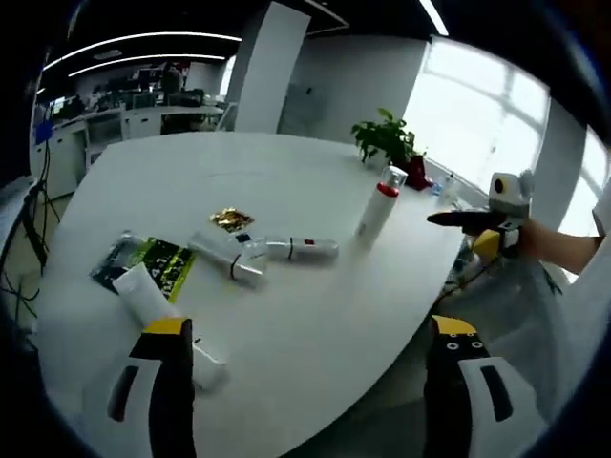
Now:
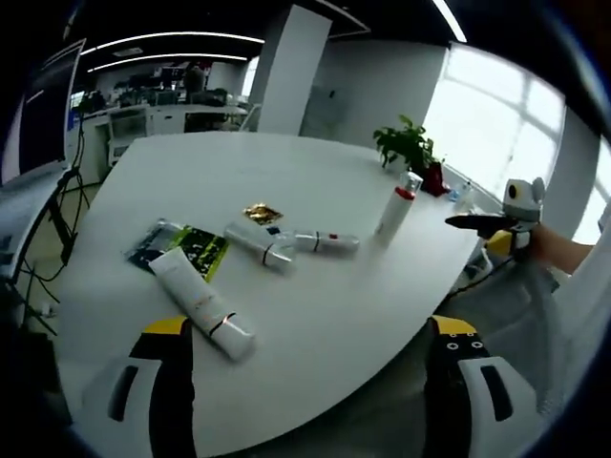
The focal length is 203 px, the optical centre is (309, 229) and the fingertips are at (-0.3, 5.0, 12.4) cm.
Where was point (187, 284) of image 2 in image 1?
[149, 306]
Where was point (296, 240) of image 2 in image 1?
[268, 248]
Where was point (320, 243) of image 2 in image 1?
[294, 251]
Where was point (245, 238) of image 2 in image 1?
[211, 249]
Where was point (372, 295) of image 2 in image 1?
[356, 305]
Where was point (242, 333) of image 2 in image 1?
[212, 360]
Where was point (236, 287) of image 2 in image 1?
[202, 306]
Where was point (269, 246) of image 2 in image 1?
[236, 258]
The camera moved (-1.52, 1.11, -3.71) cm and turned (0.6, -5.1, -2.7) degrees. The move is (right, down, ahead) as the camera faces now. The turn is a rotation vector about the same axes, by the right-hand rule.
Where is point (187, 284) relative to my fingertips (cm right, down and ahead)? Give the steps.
In image 1: (149, 306)
Lens distortion: too large to triangulate
Depth by eye ≈ 21.2 cm
Right of the camera ≈ -15.1 cm
Down from the camera ≈ 6.9 cm
Offset = (right, down, depth) - fingertips = (-15.1, 6.9, 21.2) - (-0.3, 5.0, 12.4) = (-14.8, 1.9, 8.8) cm
Between the fingers? no
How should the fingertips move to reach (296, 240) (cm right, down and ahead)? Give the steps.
In image 1: (268, 248)
Lens distortion: too large to triangulate
Depth by eye ≈ 36.2 cm
Right of the camera ≈ -2.4 cm
Down from the camera ≈ 2.1 cm
Offset = (right, down, depth) - fingertips = (-2.4, 2.1, 36.2) - (-0.3, 5.0, 12.4) = (-2.1, -2.9, 23.8) cm
Between the fingers? no
